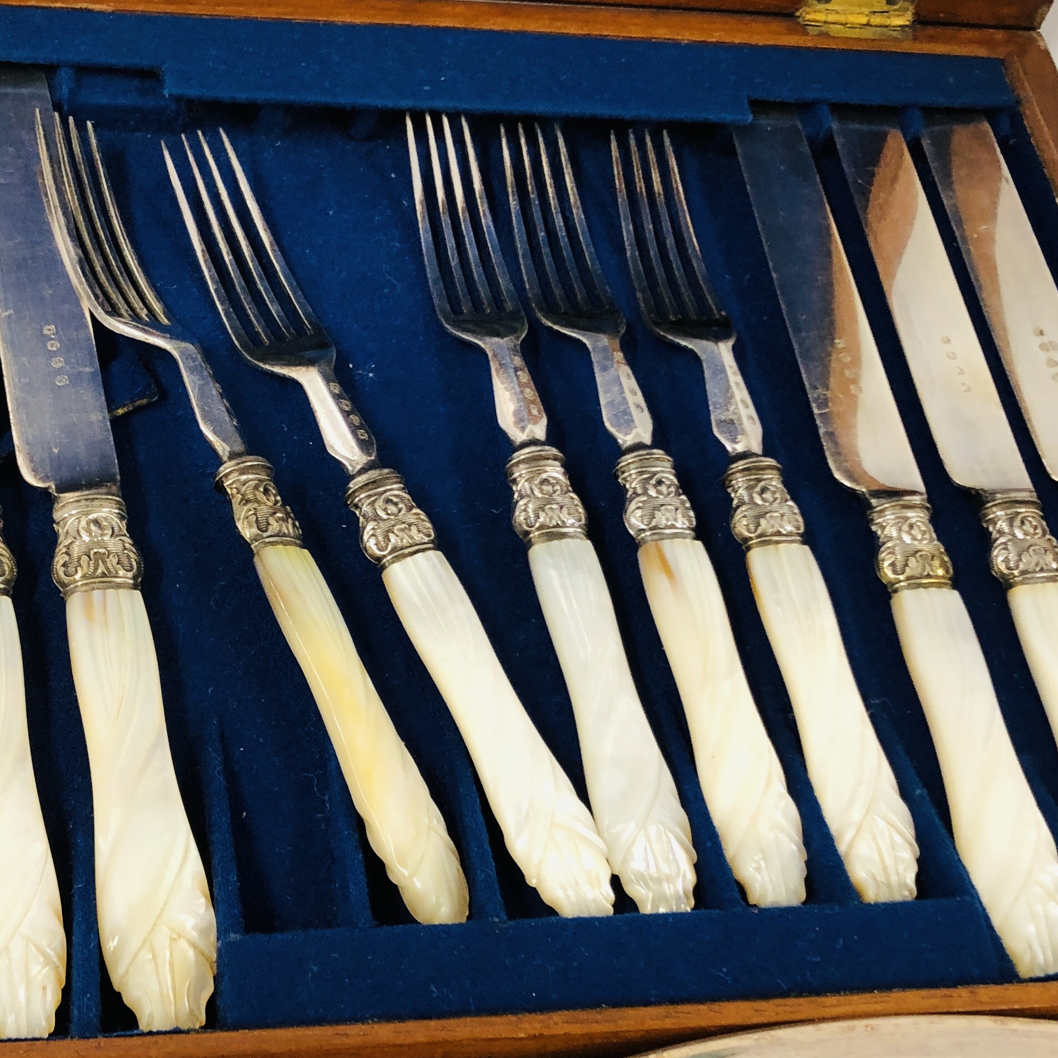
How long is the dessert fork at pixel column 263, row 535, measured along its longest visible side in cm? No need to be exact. 18 centimeters.
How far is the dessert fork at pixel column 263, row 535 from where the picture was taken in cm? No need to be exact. 42 centimeters.
